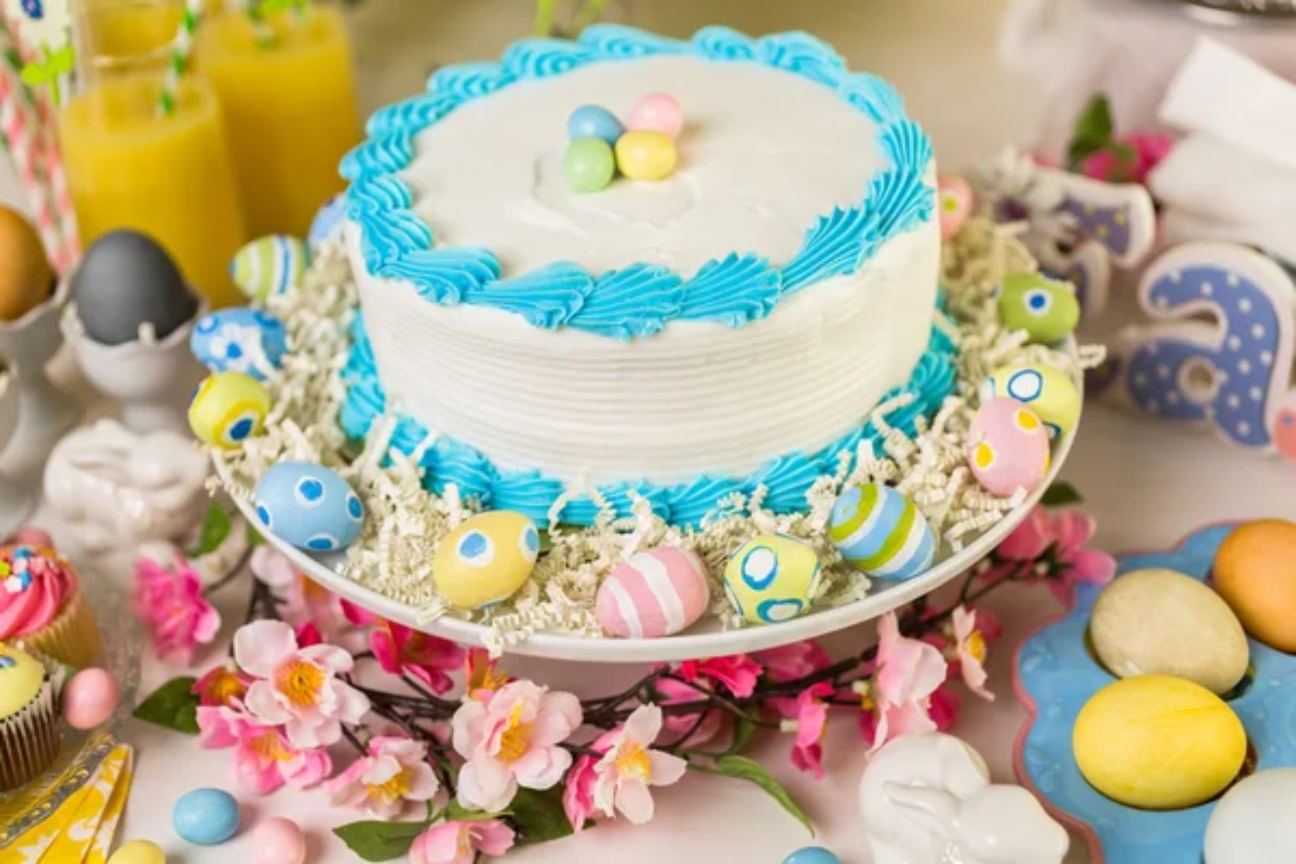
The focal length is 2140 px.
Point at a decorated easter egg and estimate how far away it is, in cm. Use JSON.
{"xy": [1158, 744], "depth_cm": 65.2}
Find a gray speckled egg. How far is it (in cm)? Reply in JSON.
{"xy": [130, 290], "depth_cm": 79.6}
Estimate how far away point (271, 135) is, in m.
0.96
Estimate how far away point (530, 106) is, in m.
0.76
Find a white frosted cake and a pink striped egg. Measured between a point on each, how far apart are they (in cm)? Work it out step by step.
White frosted cake: pixel (644, 277), depth: about 64.5 cm
Pink striped egg: pixel (653, 595), depth: about 62.7 cm
Gap in the image plane: about 9.4 cm
Depth gap = 64.5 - 62.7 = 1.8 cm
Total distance = sqrt(gap in the image plane^2 + depth gap^2) = sqrt(9.4^2 + 1.8^2) = 9.6 cm
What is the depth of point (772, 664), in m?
0.71
